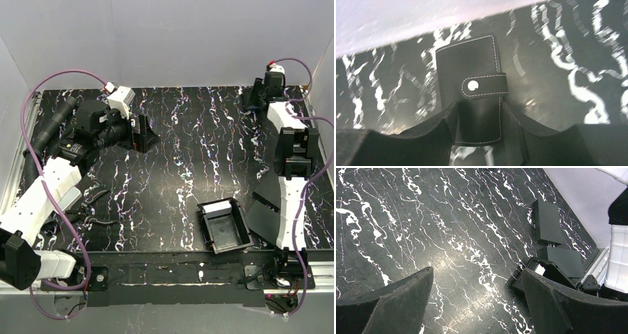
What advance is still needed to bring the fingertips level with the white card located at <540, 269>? 15.3cm
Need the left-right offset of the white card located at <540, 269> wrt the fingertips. Right by 17.8cm
